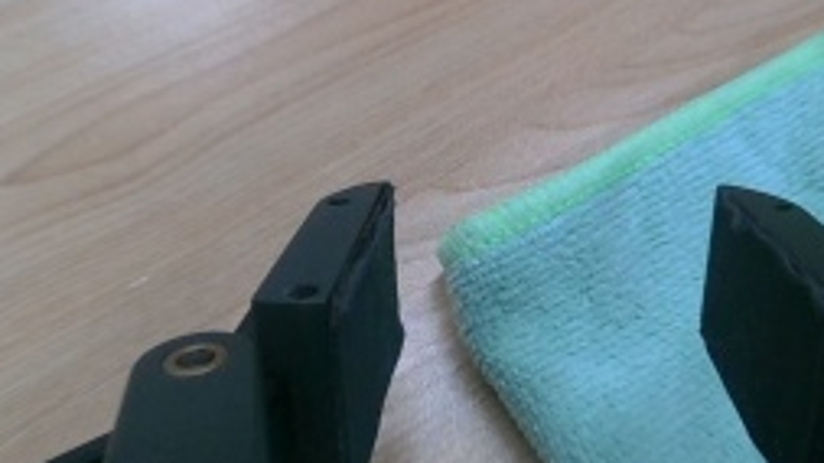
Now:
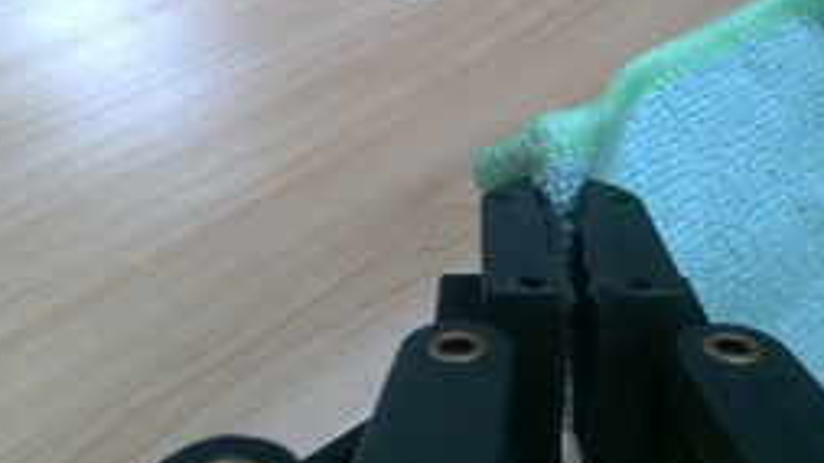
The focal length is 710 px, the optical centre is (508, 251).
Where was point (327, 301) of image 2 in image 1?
[353, 8]
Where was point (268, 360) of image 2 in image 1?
[281, 66]
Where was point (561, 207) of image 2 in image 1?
moved
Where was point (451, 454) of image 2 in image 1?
on the gripper
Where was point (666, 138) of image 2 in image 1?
moved
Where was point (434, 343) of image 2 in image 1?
on the gripper
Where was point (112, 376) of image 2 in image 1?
[94, 70]
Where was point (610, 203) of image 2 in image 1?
on the gripper
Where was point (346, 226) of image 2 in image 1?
out of view
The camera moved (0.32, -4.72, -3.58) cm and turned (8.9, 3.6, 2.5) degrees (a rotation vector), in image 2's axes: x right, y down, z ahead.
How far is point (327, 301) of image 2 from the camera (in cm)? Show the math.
In image 1: (353, 8)
Lens distortion: small
Without the rotation = (353, 8) rotated by (-8.9, -3.6, -2.5) degrees = (305, 131)
Shift in y = 131 - 301 = -170 px
Pixels from centre = 131 - 251 = -120 px
Depth = (focal length * move down - pixels from centre * move ahead) / shift = (710 * (-4.72) - (-120) * (-3.58)) / (-170) = (-3351.2 - 429.6) / (-170) = -3780.8 / (-170) = 22.2 cm
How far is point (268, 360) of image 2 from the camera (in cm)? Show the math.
In image 1: (281, 66)
Lens distortion: small
Without the rotation = (281, 66) rotated by (-8.9, -3.6, -2.5) degrees = (232, 188)
Shift in y = 188 - 360 = -172 px
Pixels from centre = 188 - 251 = -63 px
Depth = (focal length * move down - pixels from centre * move ahead) / shift = (710 * (-4.72) - (-63) * (-3.58)) / (-172) = (-3351.2 - 225.54) / (-172) = -3576.74 / (-172) = 20.8 cm
